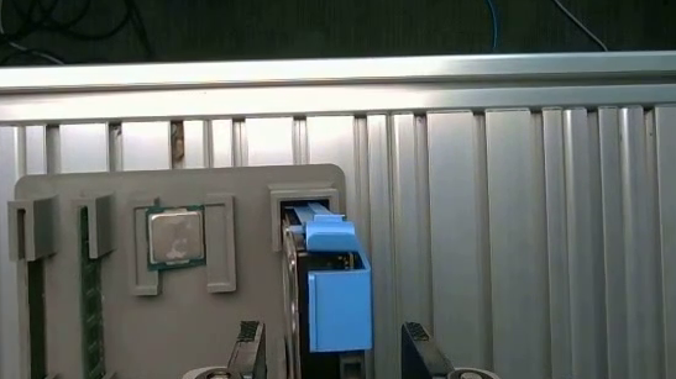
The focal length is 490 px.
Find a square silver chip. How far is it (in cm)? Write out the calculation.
Position in the image: (174, 229)
Edges: (148, 237), (203, 237)
Apparent span = 203 - 148 = 55 px
Actual span ≈ 3.2 cm
Depth = focal length · actual span / apparent span = 490 · 3.2 / 55 = 28.5 cm
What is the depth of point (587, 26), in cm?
118.4
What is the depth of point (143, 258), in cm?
29.7
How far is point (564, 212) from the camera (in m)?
0.326
